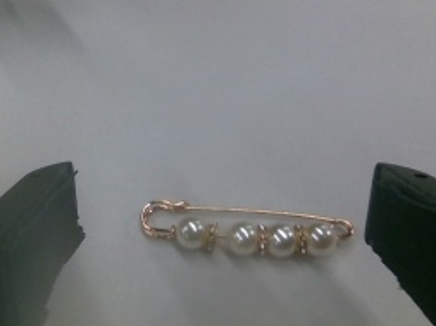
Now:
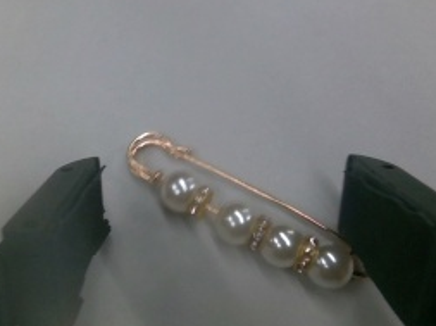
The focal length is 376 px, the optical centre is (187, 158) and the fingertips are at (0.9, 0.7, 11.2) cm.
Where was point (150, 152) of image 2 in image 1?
[159, 214]
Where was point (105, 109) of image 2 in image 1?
[118, 185]
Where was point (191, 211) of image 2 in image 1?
[208, 248]
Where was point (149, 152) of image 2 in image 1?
[158, 215]
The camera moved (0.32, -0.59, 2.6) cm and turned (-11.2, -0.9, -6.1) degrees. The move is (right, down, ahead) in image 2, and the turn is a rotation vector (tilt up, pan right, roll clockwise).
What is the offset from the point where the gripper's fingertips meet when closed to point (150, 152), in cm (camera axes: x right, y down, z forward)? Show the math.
In image 1: (159, 214)
Lens distortion: small
With the camera's turn undone = (159, 214) rotated by (11.2, 0.9, 6.1) degrees = (163, 137)
Shift in y = 137 − 152 = -15 px
Pixels from centre = 137 − 158 = -21 px
Depth = (focal length × move down − pixels from centre × move ahead) / shift = (376 × (-0.59) − (-21) × 2.6) / (-15) = (-221.84 − (-54.6)) / (-15) = -167.24 / (-15) = 11.1 cm
Right of the camera = (x − centre x) × depth / focal length = (150 − 187) × 11.1 / 376 = -1.1 cm
Down from the camera = (y − centre y) × depth / focal length = (152 − 158) × 11.1 / 376 = -0.2 cm
From the fingertips = (right, down, depth) − fingertips = (-1.1, -0.2, 11.1) − (0.9, 0.7, 11.2) = (-2.0, -0.9, -0.1) cm
Between the fingers? yes
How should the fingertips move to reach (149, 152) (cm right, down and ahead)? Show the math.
In image 1: (158, 215)
Lens distortion: small, but the parallax is too slight for a reliable depth
Depth by eye ≈ 12.0 cm
Right of the camera = (x − centre x) × depth / focal length = (149 − 187) × 12.0 / 376 = -1.2 cm
Down from the camera = (y − centre y) × depth / focal length = (152 − 158) × 12.0 / 376 = -0.2 cm
From the fingertips = (right, down, depth) − fingertips = (-1.2, -0.2, 12.0) − (0.9, 0.7, 11.2) = (-2.1, -0.9, 0.8) cm
Between the fingers? maybe
